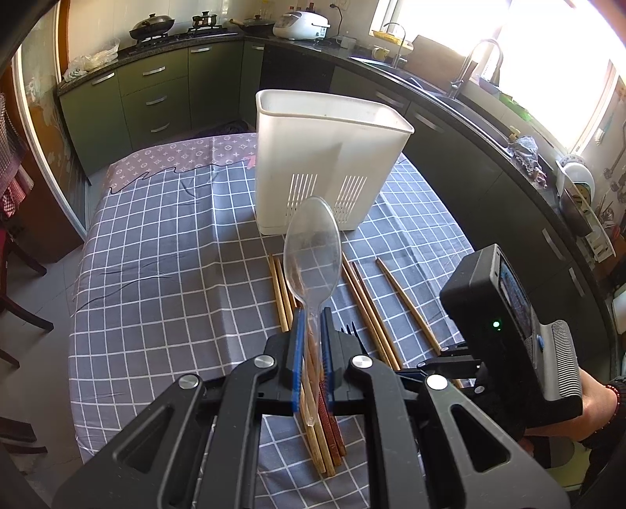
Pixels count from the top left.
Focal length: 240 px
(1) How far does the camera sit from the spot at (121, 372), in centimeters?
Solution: about 16.2 cm
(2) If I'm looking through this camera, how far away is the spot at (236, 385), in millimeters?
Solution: about 66 mm
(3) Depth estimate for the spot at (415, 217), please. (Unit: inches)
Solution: about 14.2 in
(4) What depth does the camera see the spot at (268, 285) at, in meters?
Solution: about 0.250 m
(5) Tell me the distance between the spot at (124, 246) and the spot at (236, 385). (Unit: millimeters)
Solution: about 277 mm
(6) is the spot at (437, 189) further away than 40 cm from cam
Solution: yes
